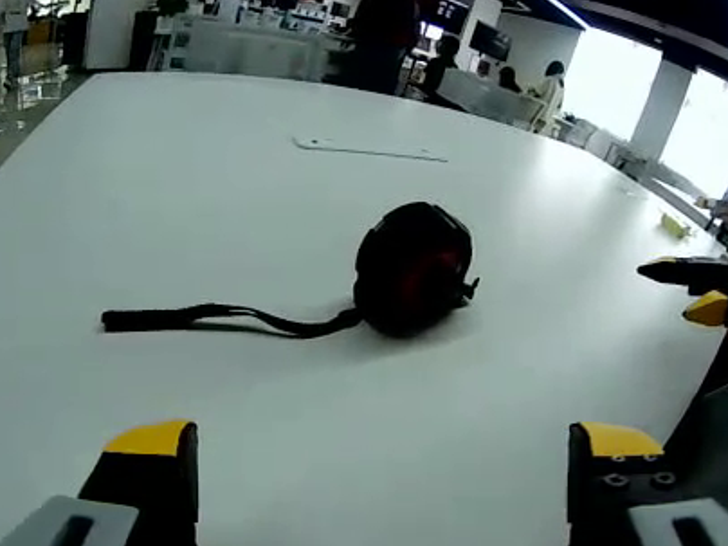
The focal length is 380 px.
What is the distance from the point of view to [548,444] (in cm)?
21.8

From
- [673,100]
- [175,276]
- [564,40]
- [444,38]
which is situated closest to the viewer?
[175,276]

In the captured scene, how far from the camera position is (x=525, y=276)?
40.0 centimetres

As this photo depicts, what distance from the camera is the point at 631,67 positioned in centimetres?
420.5

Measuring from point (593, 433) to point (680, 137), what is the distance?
605.1cm

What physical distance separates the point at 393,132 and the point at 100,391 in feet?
2.40

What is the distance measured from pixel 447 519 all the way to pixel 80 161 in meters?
0.52

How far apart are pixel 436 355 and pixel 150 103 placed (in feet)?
2.22

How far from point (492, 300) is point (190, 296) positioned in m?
0.26

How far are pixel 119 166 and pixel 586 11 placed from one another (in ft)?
22.87

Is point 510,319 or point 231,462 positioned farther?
point 510,319

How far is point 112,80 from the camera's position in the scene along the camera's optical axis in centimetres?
70.5

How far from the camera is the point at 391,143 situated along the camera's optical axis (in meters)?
0.69

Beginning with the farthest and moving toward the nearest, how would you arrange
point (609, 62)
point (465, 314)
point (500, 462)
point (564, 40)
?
point (564, 40)
point (609, 62)
point (465, 314)
point (500, 462)

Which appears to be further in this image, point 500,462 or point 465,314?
point 465,314

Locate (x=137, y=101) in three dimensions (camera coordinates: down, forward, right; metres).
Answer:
(-0.320, 0.587, -0.448)

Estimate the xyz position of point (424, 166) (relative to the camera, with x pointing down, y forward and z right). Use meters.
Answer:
(-0.181, 0.624, 0.101)

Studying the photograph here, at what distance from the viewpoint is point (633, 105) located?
4310mm

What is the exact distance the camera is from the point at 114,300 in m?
0.23

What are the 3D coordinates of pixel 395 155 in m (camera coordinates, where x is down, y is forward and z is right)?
(-0.201, 0.632, 0.052)

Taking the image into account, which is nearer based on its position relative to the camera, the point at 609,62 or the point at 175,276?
the point at 175,276

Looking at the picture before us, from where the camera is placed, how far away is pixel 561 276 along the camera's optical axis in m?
0.42

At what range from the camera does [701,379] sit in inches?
12.18
